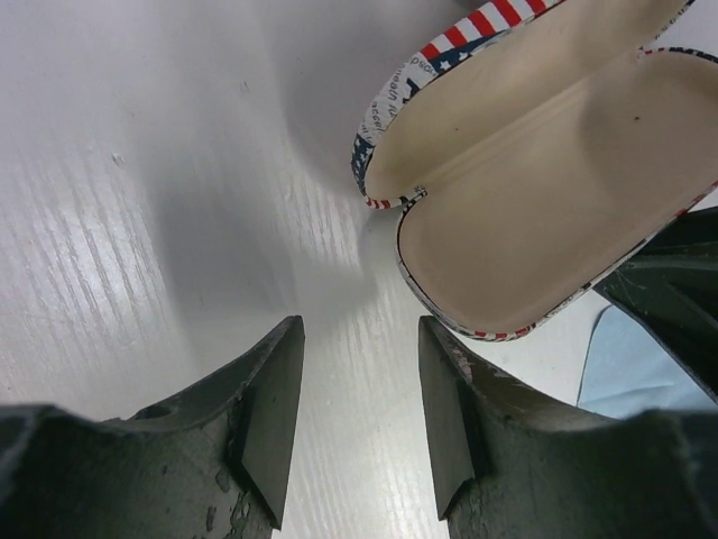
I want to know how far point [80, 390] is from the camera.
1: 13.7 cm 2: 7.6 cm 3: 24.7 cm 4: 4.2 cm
1
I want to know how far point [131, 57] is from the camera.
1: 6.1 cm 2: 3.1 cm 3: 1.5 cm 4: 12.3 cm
4
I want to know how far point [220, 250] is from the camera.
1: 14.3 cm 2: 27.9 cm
1
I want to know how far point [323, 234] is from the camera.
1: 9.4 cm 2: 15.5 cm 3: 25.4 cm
2
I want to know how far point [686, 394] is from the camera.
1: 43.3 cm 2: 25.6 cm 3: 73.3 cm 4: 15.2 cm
2
